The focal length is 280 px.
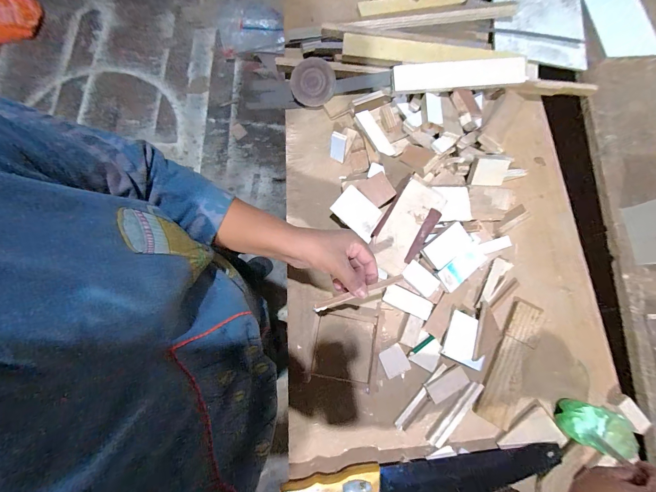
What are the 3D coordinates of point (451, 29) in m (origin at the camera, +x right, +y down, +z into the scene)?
(0.246, -0.433, 0.558)

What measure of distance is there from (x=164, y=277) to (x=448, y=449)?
18.24 inches

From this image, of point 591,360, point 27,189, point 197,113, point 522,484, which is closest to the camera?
point 27,189

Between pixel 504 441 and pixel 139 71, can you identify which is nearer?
pixel 504 441

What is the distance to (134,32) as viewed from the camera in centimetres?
155.3

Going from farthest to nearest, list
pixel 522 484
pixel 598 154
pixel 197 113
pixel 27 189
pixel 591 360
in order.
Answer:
pixel 197 113 > pixel 598 154 > pixel 591 360 > pixel 522 484 > pixel 27 189

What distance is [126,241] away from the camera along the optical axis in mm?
227

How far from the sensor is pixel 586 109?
21.91 inches

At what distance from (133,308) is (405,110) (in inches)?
21.15

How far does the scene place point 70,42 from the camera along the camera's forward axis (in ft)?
4.890

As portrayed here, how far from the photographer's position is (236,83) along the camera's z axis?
4.838 feet

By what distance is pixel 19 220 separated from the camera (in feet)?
0.558

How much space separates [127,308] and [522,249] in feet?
1.903

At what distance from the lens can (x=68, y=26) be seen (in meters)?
1.526

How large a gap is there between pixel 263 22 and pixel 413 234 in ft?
4.921

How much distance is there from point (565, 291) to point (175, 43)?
198.8 centimetres

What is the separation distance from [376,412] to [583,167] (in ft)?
1.984

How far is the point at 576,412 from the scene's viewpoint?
41.3cm

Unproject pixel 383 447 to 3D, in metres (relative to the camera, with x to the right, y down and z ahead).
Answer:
(0.085, 0.307, 0.426)

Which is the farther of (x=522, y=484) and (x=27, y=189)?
(x=522, y=484)

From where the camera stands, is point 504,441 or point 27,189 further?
point 504,441

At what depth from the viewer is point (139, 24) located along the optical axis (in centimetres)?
155.9

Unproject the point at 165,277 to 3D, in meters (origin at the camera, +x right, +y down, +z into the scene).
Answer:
(-0.142, 0.027, 0.244)
